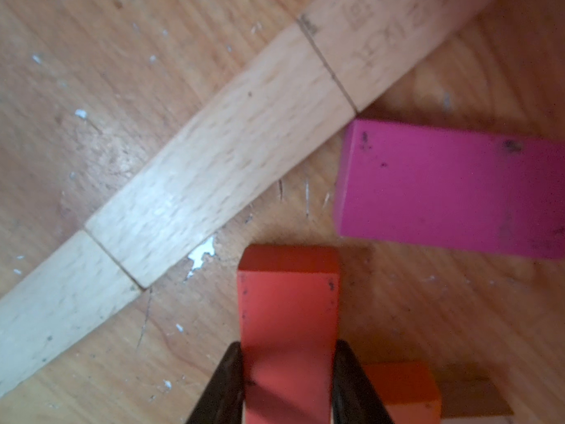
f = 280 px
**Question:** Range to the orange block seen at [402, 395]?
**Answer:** ~3.7 in.

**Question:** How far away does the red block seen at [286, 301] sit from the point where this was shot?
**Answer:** ~3.2 in.

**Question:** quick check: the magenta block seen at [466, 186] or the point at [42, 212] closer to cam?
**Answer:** The magenta block seen at [466, 186].

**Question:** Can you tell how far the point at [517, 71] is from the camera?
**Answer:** ~2.8 in.

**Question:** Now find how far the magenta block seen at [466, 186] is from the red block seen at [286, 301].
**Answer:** ~2.2 in.

